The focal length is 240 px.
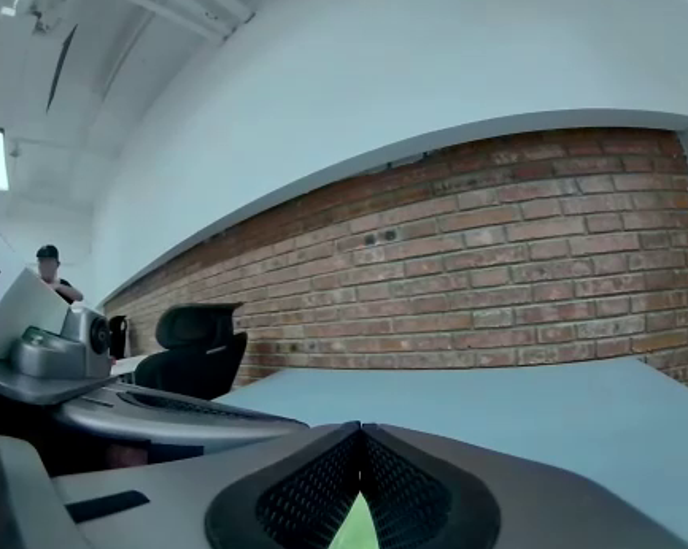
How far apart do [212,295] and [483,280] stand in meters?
1.24

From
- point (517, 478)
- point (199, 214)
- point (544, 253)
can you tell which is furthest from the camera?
point (199, 214)

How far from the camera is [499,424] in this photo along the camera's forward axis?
320mm

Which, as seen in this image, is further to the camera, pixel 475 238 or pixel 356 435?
pixel 475 238

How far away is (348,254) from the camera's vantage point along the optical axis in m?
0.81

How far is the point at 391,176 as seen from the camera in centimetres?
74.2

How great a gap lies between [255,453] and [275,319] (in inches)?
36.85

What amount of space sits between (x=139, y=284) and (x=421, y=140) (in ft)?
7.97

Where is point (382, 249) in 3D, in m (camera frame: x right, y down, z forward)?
(0.119, -0.079, 0.751)

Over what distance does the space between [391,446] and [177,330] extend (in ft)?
2.54

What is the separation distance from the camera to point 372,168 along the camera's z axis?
760 mm

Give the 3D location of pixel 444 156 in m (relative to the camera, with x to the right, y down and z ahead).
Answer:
(0.295, -0.364, 0.663)

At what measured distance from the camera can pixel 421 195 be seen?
0.69 m

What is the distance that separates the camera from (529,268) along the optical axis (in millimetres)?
541

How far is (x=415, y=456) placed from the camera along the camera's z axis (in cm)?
6.6

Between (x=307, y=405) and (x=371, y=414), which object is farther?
(x=307, y=405)

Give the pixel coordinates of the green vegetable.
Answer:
(355, 546)

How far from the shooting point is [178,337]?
0.64 metres
